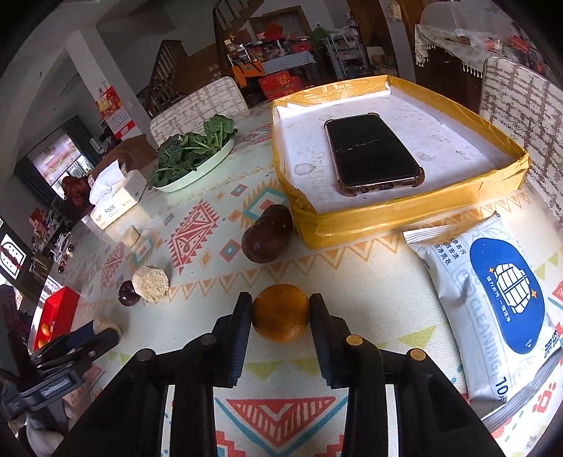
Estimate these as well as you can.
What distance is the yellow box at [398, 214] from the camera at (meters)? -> 0.118 meters
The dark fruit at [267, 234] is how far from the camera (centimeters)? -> 14.6 centimeters
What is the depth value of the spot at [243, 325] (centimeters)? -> 9.5 centimeters
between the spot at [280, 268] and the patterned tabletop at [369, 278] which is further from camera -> The spot at [280, 268]
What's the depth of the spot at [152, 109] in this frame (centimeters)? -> 234.6 centimeters
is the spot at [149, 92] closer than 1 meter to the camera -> No
